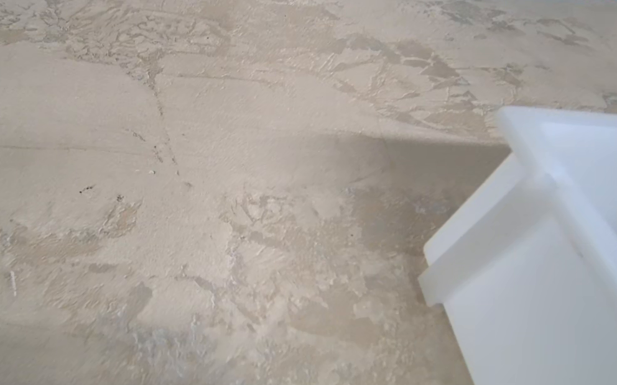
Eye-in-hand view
Input: between the spot at (437,262) and the spot at (599,40) which is further from camera
Answer in a sentence.
Output: The spot at (599,40), it's more distant.
Input: Judge whether the spot at (282,321) lies more than 0.08 m away from the camera. True or false?
Output: True
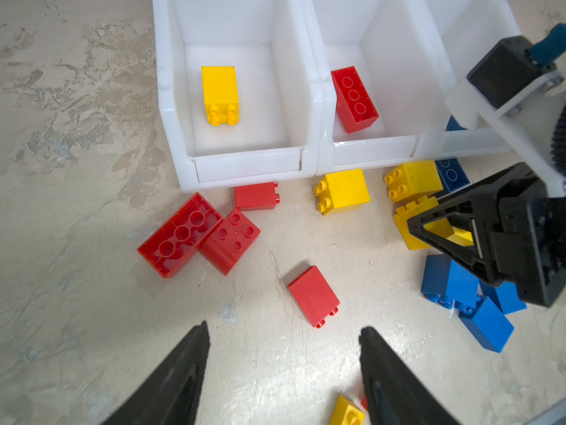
Input: between the spot at (256,169) and the spot at (277,99) which is further from camera
Answer in a sentence.
Output: The spot at (277,99), it's more distant.
Input: Judge whether the spot at (116,57) lies more than 0.2 m away from the camera. True or false?
Output: True
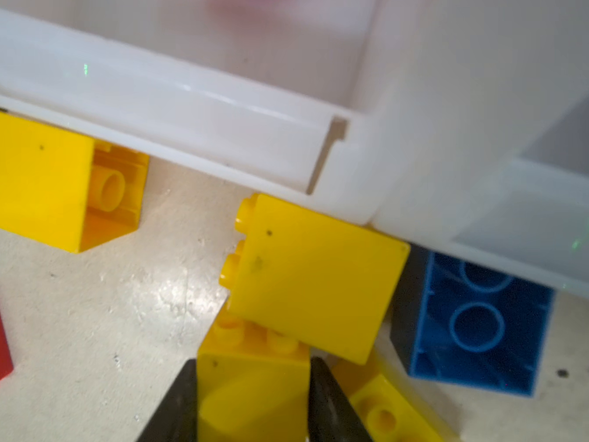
Input: between the spot at (402,343) and the spot at (307,126) which is further from camera
Answer in a sentence.
Output: The spot at (402,343), it's more distant.
Input: Judge whether the spot at (413,259) lies more than 0.07 m away from the camera. True or false?
Output: True
